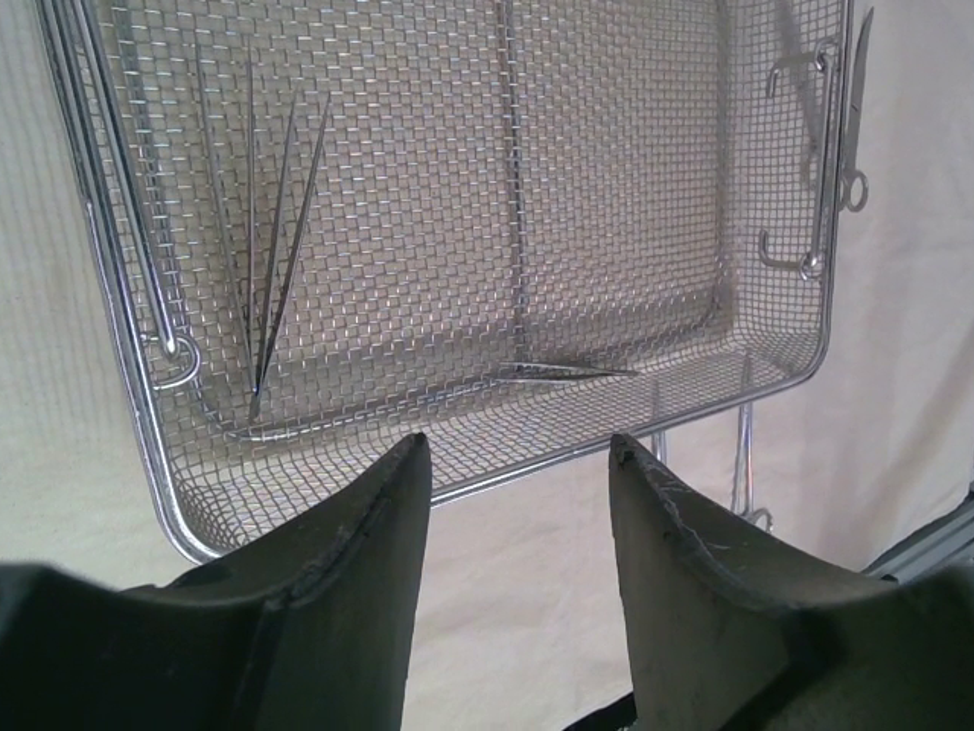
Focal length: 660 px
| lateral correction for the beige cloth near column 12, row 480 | Left: 17.8 cm. |
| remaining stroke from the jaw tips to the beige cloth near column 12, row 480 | 3.3 cm. |
